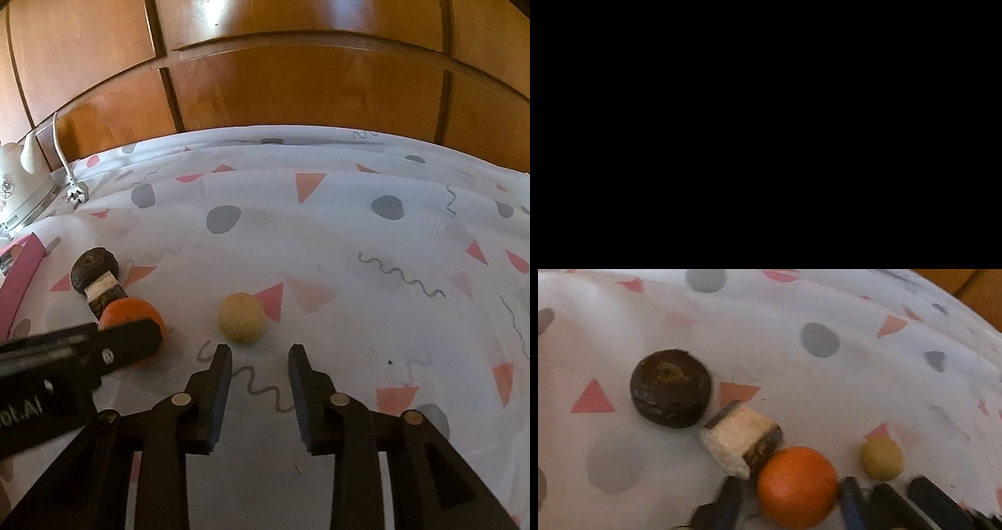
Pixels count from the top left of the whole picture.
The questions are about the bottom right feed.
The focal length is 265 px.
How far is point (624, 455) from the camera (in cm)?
11.0
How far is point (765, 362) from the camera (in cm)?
16.8
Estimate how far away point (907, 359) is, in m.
0.225
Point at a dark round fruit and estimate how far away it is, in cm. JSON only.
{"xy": [671, 389], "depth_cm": 11.6}
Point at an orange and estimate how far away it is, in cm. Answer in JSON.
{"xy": [798, 486], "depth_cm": 10.5}
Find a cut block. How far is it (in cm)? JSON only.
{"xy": [742, 442], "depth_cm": 10.8}
